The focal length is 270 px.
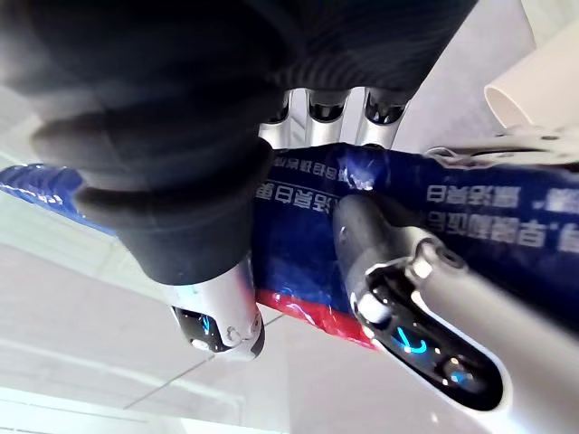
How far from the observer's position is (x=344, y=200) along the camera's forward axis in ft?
0.275

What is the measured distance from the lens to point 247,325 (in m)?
0.109

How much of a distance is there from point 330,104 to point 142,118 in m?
0.120

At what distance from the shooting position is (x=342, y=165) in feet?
0.328

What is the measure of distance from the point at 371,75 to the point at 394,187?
35 millimetres

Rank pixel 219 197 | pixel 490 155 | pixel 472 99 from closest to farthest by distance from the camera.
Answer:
pixel 219 197
pixel 490 155
pixel 472 99

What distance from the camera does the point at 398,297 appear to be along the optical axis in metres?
0.061

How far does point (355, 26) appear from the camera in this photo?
0.058 metres

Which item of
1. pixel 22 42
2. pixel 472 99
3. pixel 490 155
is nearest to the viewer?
pixel 22 42

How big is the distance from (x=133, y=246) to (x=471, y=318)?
0.078 m

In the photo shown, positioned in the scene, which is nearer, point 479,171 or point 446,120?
point 479,171

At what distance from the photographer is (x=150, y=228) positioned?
0.063 m

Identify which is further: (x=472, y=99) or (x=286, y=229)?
(x=472, y=99)

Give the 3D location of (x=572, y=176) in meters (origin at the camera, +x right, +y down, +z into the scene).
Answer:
(0.075, -0.014, 0.069)

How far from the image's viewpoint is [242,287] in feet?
0.304

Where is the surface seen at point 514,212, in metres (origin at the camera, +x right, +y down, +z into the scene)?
(0.062, -0.005, 0.073)

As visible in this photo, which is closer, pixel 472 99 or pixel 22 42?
pixel 22 42

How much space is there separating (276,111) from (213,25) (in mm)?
25

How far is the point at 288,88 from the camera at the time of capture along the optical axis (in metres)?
0.067

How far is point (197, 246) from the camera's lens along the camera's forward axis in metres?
0.073

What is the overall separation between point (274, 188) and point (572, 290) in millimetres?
88

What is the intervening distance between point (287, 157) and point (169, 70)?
0.214ft

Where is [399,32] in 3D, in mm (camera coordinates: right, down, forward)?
(26, -44, 61)
